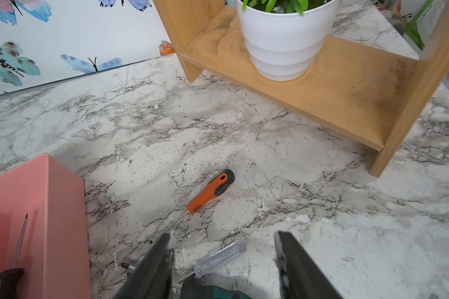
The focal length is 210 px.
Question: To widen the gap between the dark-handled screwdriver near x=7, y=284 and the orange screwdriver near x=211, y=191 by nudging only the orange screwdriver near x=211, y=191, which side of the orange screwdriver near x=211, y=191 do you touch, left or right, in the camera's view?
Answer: Left.

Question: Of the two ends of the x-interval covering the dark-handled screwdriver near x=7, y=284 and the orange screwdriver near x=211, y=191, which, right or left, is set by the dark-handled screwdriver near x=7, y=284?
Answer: Left.

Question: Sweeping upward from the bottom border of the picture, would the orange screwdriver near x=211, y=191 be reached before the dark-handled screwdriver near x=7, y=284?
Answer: No.

